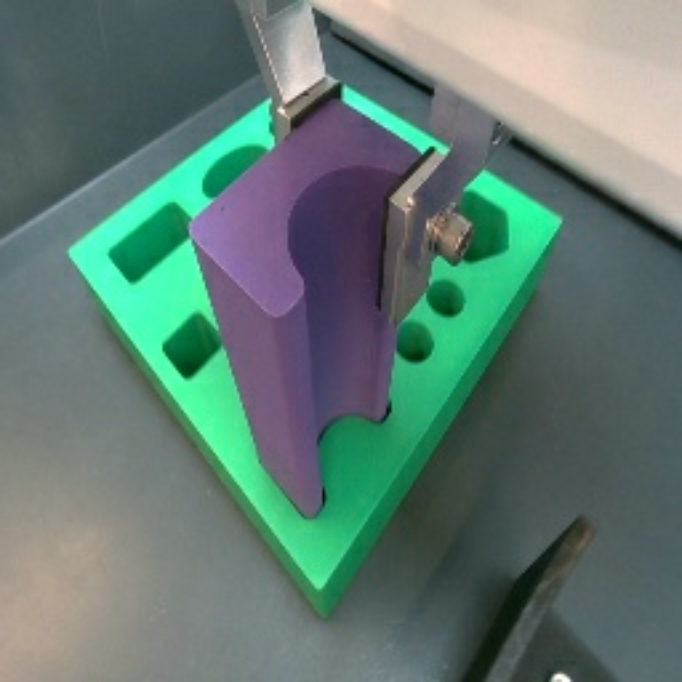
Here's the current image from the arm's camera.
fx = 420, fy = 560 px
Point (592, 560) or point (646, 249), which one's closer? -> Point (592, 560) is the nearer one.
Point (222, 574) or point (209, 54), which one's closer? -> Point (222, 574) is the nearer one.
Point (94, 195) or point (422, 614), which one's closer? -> Point (422, 614) is the nearer one.
